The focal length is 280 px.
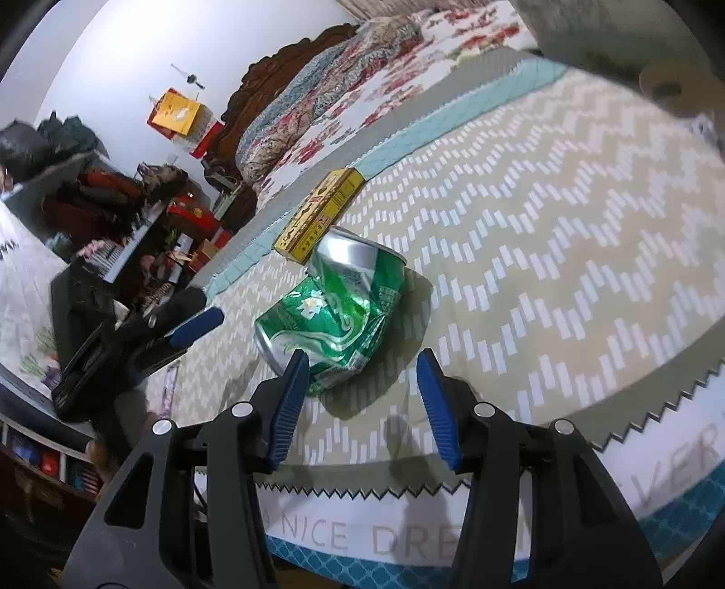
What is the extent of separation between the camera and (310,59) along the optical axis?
1649 millimetres

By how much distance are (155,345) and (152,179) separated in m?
2.23

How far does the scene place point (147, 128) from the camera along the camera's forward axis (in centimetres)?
155.5

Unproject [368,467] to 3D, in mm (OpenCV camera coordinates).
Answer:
(4, 98, 133)

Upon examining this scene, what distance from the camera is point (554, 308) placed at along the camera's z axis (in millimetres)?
112

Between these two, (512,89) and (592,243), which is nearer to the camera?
(592,243)

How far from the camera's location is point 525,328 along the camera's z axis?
0.12 meters

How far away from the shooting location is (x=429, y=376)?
0.330ft

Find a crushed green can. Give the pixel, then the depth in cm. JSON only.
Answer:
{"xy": [335, 307], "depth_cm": 17.2}

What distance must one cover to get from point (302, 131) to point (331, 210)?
1.24 meters

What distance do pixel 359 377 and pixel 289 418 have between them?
90 mm

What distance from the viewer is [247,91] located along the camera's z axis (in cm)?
168.9

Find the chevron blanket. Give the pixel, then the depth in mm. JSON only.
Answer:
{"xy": [543, 226], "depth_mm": 135}

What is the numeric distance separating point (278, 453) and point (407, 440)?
0.08 meters

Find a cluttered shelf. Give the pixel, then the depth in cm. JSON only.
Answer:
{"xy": [137, 218], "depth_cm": 149.9}

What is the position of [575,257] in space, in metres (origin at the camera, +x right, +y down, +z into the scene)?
(0.112, -0.018, 0.114)

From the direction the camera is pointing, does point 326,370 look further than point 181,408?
No

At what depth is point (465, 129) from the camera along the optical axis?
236mm

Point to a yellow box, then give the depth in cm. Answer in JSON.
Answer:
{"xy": [321, 218], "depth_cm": 28.9}

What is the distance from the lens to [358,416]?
15.6 centimetres
